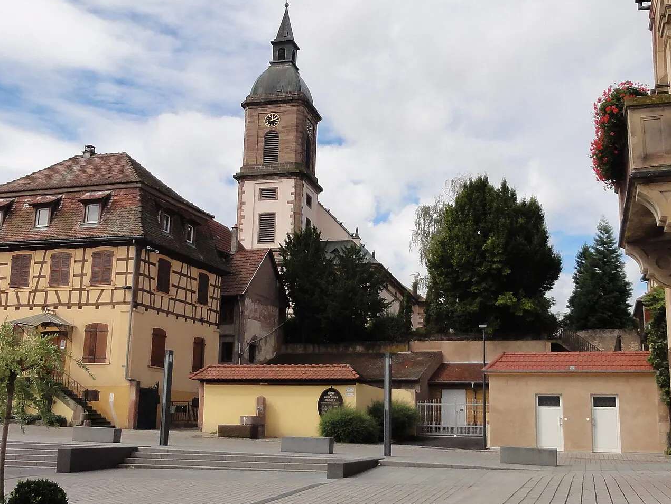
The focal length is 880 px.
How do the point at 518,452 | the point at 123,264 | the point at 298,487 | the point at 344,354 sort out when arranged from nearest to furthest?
the point at 298,487
the point at 518,452
the point at 123,264
the point at 344,354

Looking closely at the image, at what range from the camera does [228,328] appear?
46867 millimetres

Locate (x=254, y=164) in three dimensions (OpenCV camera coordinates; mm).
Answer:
(-5930, -6474, 64365)

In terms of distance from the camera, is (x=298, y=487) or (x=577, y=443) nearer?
(x=298, y=487)

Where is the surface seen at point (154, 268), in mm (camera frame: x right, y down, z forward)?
(-8020, 730, 39139)

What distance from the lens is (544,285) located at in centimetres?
5109

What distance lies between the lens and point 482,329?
47497 mm

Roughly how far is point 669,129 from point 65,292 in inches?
1280

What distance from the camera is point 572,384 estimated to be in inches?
1198

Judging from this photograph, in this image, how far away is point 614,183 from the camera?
14.1 meters

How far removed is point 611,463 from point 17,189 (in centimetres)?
2995

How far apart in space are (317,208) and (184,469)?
49.4 metres

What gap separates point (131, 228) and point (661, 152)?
30510mm

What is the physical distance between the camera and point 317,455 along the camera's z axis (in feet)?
70.2

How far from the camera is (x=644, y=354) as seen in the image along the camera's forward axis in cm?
3011

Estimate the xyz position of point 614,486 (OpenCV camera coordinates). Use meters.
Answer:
(3.95, 3.31, 12.53)

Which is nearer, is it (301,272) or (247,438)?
(247,438)

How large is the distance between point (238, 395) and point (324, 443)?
10555 millimetres

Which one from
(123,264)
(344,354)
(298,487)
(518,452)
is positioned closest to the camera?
(298,487)

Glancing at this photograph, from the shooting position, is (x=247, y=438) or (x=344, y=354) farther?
(x=344, y=354)

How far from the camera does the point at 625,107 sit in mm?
11320

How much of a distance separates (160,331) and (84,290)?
3811 mm

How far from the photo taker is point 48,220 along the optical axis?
40.1 m
